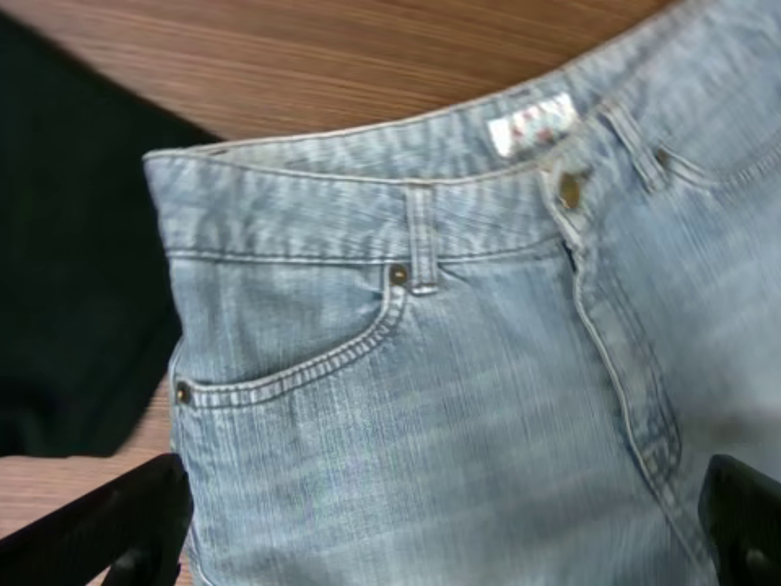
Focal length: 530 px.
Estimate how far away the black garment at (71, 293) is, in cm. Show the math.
Real size ≈ 17.0 cm
Edge pixels: (71, 59), (71, 453)
Size in the image = 453 - 59 = 394 px
Distance from the camera = focal length · real size / size in the image = 530 · 17.0 / 394 = 22.9 cm
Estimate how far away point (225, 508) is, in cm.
22.8
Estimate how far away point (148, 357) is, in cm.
23.2
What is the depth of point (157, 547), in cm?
8.4
